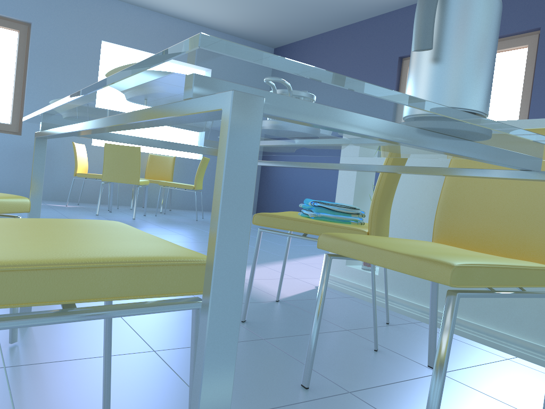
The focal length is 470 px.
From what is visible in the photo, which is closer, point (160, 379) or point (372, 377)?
point (160, 379)

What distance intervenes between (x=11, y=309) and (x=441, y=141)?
43.4 inches

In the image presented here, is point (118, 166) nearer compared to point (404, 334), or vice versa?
point (404, 334)

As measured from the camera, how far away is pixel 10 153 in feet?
17.3

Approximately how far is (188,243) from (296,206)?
3.12m

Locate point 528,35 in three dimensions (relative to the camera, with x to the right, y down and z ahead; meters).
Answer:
(2.14, -1.41, 3.93)

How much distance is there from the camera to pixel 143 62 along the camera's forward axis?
47 cm

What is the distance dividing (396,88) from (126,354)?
448 cm

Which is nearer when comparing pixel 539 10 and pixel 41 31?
pixel 539 10

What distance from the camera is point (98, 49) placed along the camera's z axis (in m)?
5.68

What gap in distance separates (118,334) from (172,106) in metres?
1.06

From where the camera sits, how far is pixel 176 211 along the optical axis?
19.9 ft

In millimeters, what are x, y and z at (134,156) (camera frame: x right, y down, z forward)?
(-1324, -458, 4543)

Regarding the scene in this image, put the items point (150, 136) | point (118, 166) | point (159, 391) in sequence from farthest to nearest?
point (118, 166) > point (150, 136) > point (159, 391)

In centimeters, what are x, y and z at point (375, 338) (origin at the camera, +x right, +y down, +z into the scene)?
(32, 42, 147)

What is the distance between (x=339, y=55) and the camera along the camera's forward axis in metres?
5.81

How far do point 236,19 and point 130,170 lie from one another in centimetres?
262

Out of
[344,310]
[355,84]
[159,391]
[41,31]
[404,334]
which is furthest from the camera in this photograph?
[41,31]

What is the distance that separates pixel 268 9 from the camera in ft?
18.1

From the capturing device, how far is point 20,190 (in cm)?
536

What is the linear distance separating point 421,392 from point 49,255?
102 centimetres

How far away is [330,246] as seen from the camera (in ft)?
3.59

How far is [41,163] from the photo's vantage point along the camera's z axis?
1.35 meters
